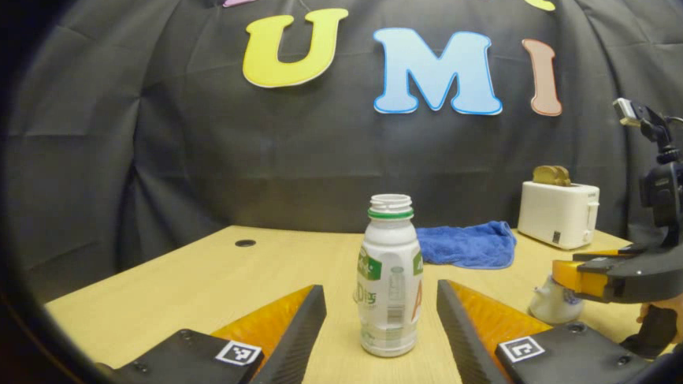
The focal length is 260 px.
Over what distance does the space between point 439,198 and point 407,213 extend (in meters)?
0.492

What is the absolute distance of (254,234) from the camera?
2.367ft

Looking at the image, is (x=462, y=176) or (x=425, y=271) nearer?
(x=425, y=271)

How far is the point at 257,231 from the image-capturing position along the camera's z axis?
0.752 meters

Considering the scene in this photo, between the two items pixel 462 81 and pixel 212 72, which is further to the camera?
pixel 212 72

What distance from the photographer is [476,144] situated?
0.618 metres

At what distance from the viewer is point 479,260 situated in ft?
1.452

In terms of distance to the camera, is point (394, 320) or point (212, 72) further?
point (212, 72)

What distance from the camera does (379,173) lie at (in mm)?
668

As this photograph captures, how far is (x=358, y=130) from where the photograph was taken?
2.180 feet

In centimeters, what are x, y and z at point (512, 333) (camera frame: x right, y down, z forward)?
(6.8, 7.1, 7.2)

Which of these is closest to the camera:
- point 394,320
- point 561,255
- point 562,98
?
point 394,320

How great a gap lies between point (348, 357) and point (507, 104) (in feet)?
2.603

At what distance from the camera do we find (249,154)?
0.718m

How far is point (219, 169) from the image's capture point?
0.740m

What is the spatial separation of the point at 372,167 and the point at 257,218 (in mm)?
390

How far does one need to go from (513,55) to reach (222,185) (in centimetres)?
106.7

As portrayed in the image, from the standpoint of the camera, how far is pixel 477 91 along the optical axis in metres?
0.598

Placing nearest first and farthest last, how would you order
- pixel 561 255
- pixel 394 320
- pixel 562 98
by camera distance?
1. pixel 394 320
2. pixel 561 255
3. pixel 562 98

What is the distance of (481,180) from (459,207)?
0.108 m

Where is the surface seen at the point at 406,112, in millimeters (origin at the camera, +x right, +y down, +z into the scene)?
(175, -247, 639)

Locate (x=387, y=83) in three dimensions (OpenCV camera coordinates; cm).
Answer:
(12.3, -34.6, 63.8)

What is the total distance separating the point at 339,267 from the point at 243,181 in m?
0.430
